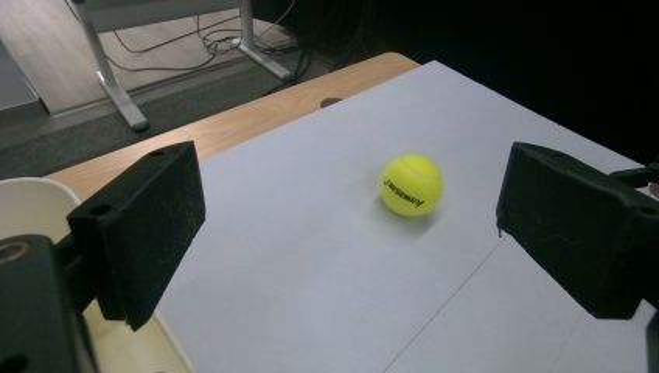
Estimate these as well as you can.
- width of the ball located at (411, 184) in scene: 6.5 cm
